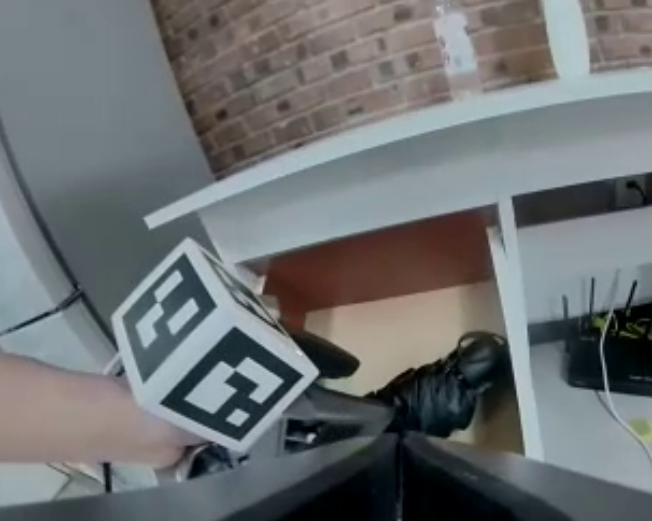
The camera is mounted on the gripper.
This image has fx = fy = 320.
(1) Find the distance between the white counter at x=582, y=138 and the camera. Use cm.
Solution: 19.9 cm
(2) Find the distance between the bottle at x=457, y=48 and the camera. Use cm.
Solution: 50.0 cm
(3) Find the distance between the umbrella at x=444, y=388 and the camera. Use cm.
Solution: 25.9 cm
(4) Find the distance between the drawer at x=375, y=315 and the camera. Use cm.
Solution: 41.1 cm
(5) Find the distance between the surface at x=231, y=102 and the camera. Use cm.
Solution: 83.7 cm
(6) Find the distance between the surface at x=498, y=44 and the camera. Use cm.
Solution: 57.0 cm
